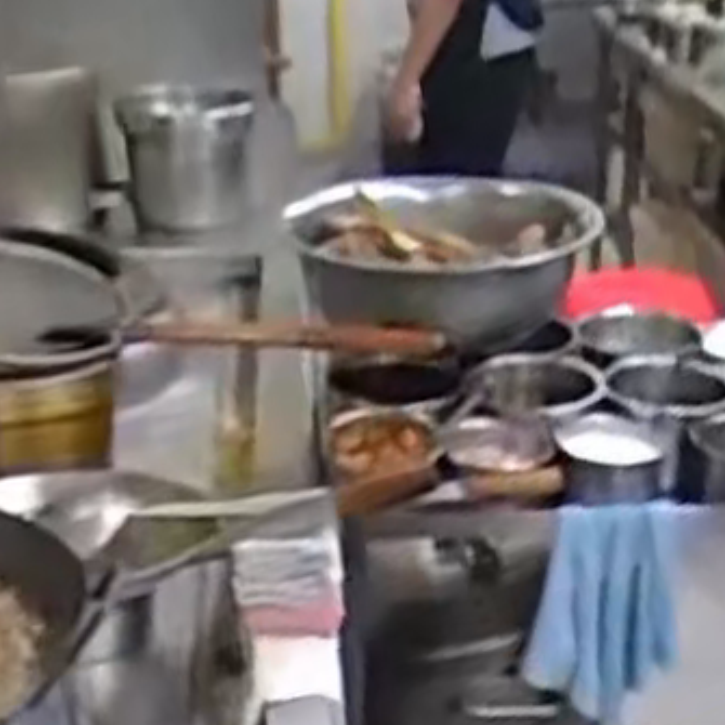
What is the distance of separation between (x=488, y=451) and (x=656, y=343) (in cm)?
26.0

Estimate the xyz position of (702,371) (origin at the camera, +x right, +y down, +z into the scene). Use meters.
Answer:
(0.357, 0.009, 1.606)

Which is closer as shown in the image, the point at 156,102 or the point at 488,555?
the point at 488,555

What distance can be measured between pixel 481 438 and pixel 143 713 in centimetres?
44.0

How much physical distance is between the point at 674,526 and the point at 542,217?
0.386 metres

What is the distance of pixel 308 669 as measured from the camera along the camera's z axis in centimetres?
131.4

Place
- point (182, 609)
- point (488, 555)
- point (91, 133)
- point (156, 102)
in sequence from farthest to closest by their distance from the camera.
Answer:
point (91, 133)
point (156, 102)
point (488, 555)
point (182, 609)

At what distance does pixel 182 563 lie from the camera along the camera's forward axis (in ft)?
4.320

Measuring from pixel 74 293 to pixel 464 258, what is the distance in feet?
1.413

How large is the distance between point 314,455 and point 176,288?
595 mm

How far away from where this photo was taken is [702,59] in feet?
9.426

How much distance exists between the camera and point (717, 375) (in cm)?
158.1

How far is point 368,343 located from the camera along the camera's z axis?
1.524 metres

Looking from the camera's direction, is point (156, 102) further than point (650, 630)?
Yes

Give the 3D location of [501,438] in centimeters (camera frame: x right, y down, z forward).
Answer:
(13.8, 7.5, 152.5)

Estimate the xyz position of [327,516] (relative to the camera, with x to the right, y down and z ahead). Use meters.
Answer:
(-0.031, 0.136, 1.358)

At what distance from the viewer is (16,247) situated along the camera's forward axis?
1.752 metres

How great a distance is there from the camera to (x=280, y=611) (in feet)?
4.327

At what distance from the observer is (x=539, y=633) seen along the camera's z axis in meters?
1.550

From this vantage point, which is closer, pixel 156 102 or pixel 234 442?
pixel 234 442

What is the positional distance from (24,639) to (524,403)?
2.180 ft

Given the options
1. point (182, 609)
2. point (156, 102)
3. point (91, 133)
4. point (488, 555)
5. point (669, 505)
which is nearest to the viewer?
point (182, 609)

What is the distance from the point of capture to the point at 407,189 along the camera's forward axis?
180.6 cm
